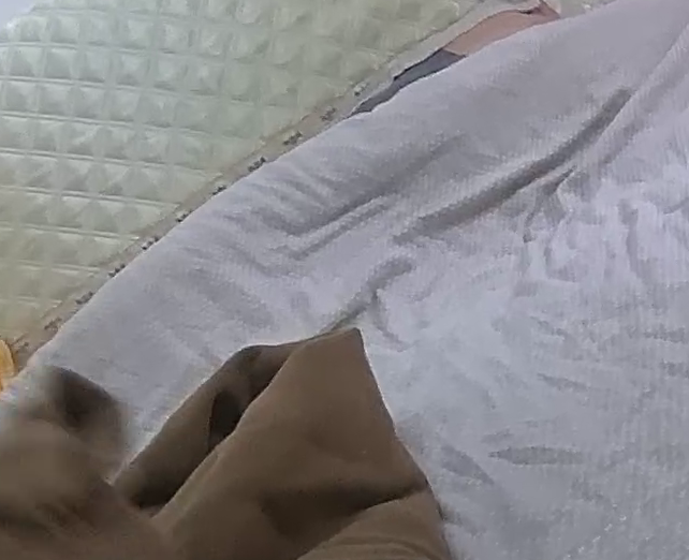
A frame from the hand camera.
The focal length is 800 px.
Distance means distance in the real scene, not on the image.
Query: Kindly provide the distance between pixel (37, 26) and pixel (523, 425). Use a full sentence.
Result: Measured point to point, pixel (37, 26) and pixel (523, 425) are 34.9 inches apart.
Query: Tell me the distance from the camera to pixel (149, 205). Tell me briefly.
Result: Pixel (149, 205) has a depth from the camera of 40.6 inches.
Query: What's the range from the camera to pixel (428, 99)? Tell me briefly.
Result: The camera is separated from pixel (428, 99) by 29.9 inches.
